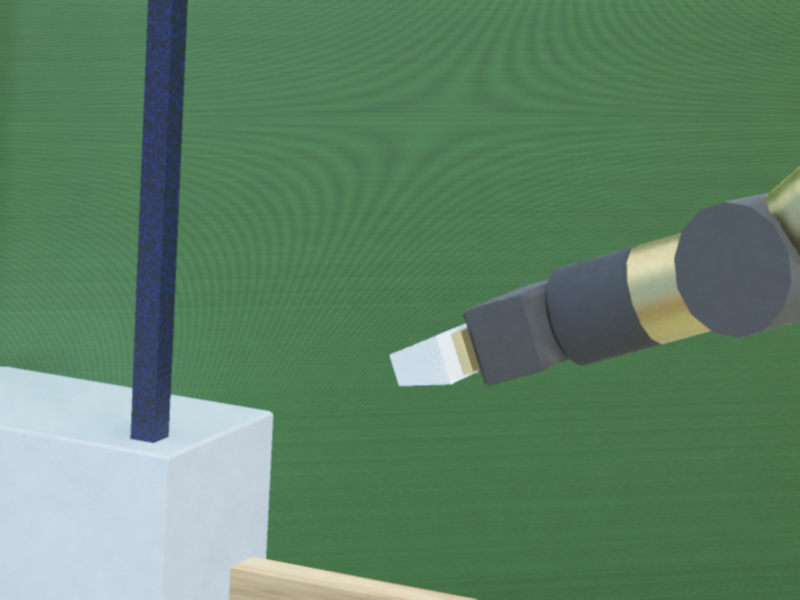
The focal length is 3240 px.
deeper object, point <640, 248> vs point <410, 186> ... point <410, 186>
point <396, 481> camera range (meters) ... 4.8
distance camera to point <573, 356> (meters) ... 1.7
point <721, 294> camera range (meters) ... 1.7
